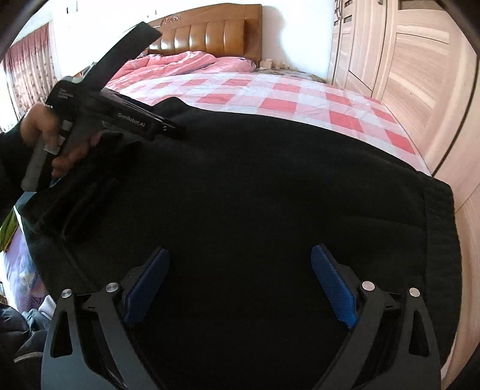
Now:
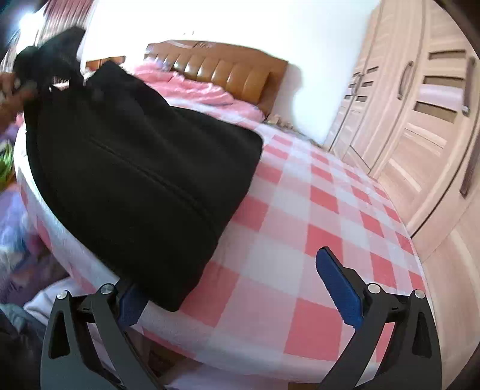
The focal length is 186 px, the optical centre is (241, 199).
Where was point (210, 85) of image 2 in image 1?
[188, 52]
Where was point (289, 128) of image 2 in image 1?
[286, 69]
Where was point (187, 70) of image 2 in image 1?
[163, 48]
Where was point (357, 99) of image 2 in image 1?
[344, 21]
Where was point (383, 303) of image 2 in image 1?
on the gripper
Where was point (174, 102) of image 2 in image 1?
[130, 88]
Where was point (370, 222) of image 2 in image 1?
hidden
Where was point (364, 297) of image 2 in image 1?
on the gripper
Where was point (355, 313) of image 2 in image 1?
on the gripper
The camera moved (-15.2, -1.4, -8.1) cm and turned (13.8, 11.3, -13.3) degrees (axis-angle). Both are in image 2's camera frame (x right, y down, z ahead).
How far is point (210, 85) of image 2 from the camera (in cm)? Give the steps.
Same point in image 1: (188, 52)
Lens distortion: too large to triangulate
Estimated depth ≈ 140.5 cm
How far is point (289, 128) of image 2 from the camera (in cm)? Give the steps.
Same point in image 1: (286, 69)
Lens distortion: too large to triangulate
Estimated depth ≈ 172.5 cm
